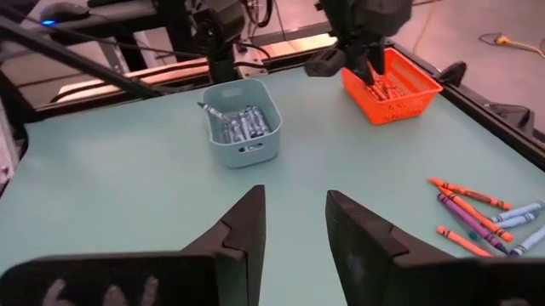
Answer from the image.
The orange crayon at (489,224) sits 31 cm from the gripper's fingertips.
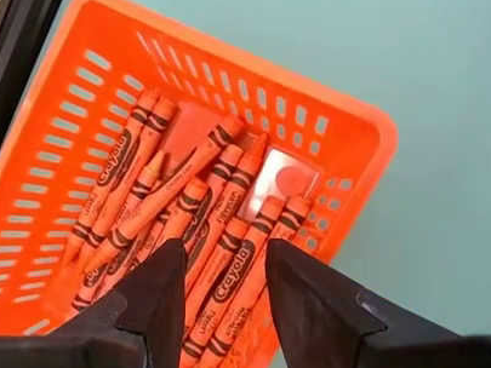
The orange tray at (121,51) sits 9 cm from the gripper's fingertips.
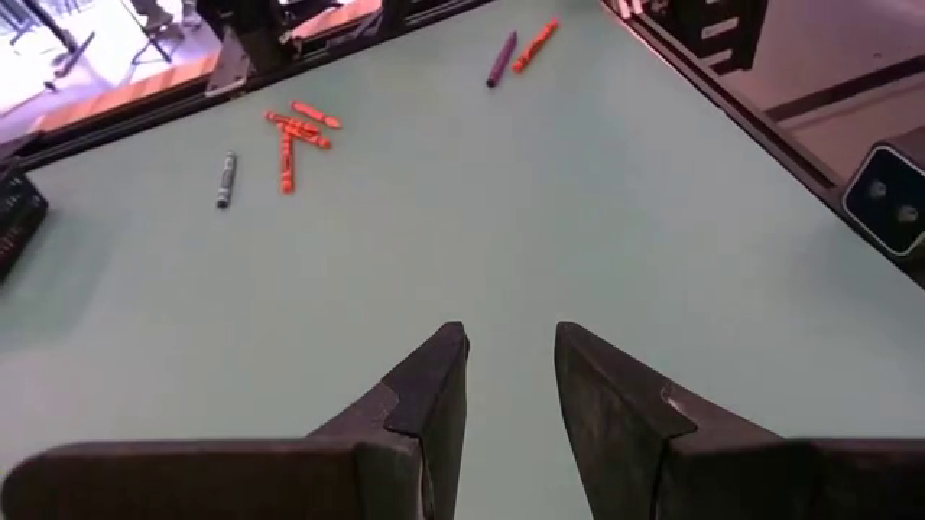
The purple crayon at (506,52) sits 41 cm from the gripper's fingertips.
